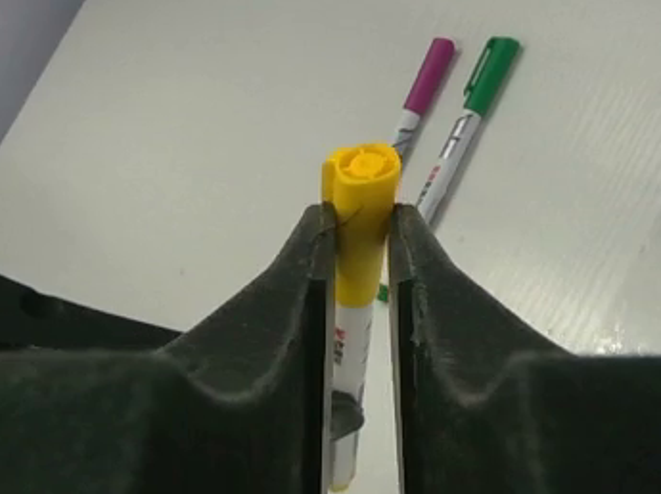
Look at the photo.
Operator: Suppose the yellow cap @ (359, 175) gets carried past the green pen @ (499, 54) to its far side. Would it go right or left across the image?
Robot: right
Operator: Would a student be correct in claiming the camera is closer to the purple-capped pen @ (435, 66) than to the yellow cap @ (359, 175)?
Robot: no
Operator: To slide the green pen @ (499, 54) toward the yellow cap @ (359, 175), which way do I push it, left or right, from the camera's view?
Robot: left
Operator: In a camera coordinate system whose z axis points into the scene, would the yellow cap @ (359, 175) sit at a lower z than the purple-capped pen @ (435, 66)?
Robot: yes
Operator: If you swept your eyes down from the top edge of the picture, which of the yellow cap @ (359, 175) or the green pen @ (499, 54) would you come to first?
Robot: the green pen
